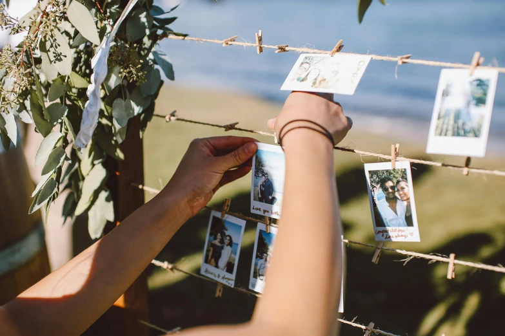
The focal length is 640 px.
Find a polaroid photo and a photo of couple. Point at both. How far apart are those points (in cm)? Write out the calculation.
Polaroid photo: pixel (327, 73), depth ≈ 66.1 cm
Photo of couple: pixel (391, 196), depth ≈ 69.9 cm
Offset in the image plane ≈ 15.0 cm
Depth offset = 69.9 - 66.1 = 3.8 cm
Distance = sqrt(offset in the image plane^2 + depth offset^2) = sqrt(15.0^2 + 3.8^2) = 15.5 cm
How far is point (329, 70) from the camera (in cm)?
66.5
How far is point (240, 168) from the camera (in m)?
0.778
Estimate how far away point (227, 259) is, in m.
0.821
